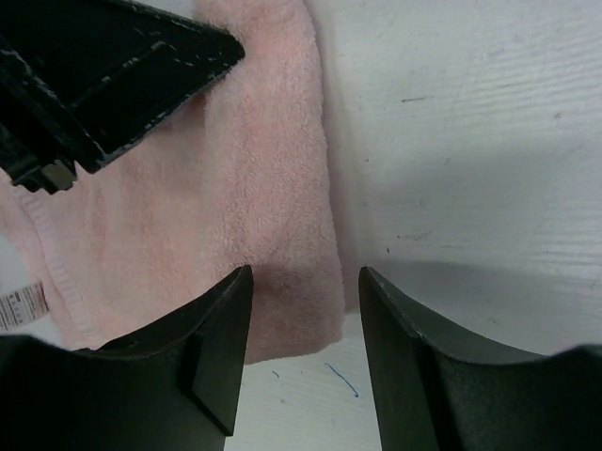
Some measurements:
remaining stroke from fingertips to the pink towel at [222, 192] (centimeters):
3.4
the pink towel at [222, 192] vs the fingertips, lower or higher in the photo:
higher
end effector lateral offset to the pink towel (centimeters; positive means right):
-3.6
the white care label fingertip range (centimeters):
27.9
